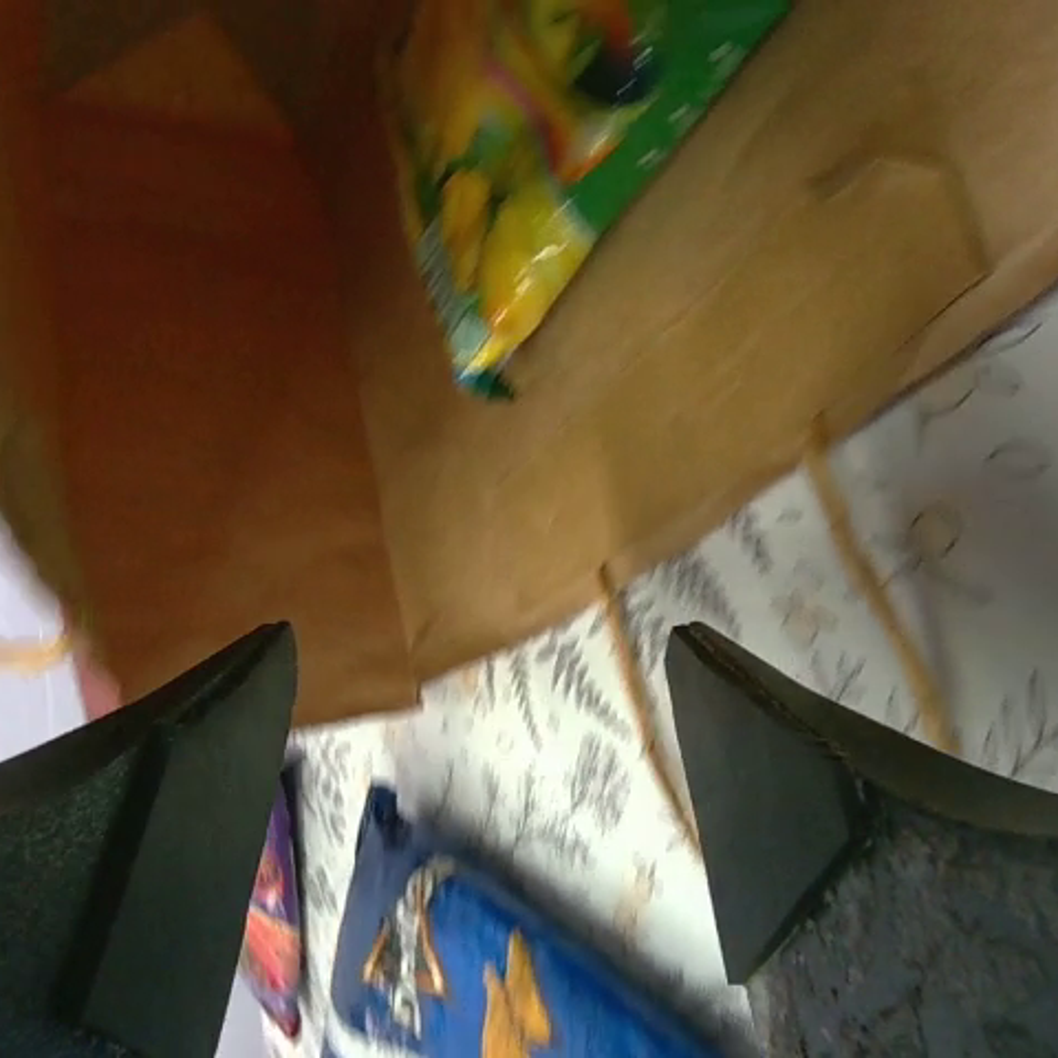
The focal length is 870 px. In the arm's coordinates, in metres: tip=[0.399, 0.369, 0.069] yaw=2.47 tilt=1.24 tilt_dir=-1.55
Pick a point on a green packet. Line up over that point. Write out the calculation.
Green packet: pixel (534, 111)
Where the gripper would land: (747, 619)
Error right in the image ≈ -0.033 m
Error up in the image ≈ 0.109 m
Image right, in the arm's axes = (cos(yaw), sin(yaw)) = (cos(2.47), sin(2.47)) = (-0.783, 0.622)
Image up, in the arm's axes = (-sin(yaw), cos(yaw)) = (-0.622, -0.783)
Move = error right × image right + error up × image up = -0.033 × (-0.783, 0.622) + 0.109 × (-0.622, -0.783) = (-0.042, -0.106) m
Goal = tip + move = (0.399, 0.369) + (-0.042, -0.106) = (0.357, 0.263) m
Length of the move = √((-0.042)² + (-0.106)²) = 0.114 m
Lined up before the move (within 0.02 m)? 0.114 ≥ 0.02, so no
